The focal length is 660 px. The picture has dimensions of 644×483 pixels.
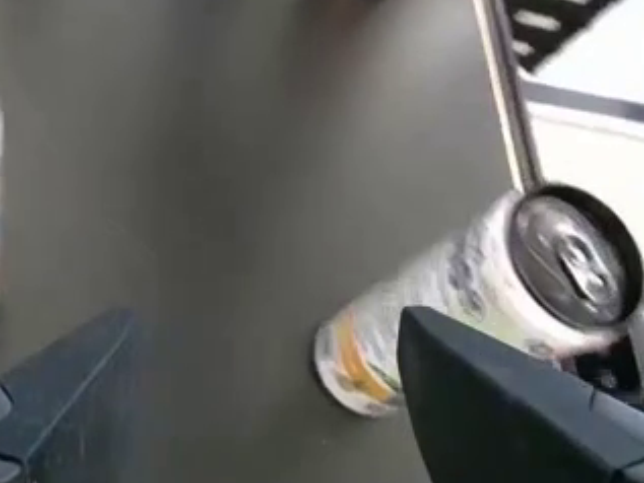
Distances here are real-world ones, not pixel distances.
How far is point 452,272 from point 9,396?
199mm

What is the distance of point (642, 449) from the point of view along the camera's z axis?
68 millimetres

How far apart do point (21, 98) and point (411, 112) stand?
0.836 ft

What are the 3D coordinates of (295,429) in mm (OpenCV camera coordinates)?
(-15, 95, 338)

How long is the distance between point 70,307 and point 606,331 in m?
0.23

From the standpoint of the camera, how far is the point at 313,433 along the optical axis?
34.2 centimetres

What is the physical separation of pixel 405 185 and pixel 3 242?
247mm

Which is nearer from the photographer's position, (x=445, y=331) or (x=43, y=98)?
(x=445, y=331)

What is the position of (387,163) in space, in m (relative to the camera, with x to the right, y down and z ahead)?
(0.039, -0.050, 0.434)

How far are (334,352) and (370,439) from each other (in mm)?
57

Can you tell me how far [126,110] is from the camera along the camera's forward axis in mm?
368

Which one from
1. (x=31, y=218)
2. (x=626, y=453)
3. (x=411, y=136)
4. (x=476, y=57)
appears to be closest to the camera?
(x=626, y=453)

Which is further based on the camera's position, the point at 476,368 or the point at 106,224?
the point at 106,224

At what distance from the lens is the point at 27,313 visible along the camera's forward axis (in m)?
0.30

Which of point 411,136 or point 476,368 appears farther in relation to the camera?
point 411,136

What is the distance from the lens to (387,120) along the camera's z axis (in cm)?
44.9

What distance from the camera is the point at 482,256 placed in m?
0.23

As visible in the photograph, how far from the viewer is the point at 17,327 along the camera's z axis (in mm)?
296

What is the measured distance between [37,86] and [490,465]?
13.43 inches

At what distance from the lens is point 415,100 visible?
467 millimetres

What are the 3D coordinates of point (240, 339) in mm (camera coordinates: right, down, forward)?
(-43, 51, 344)

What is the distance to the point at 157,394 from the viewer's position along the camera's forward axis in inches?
12.37

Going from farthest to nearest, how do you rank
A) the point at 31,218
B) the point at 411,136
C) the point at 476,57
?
the point at 476,57
the point at 411,136
the point at 31,218
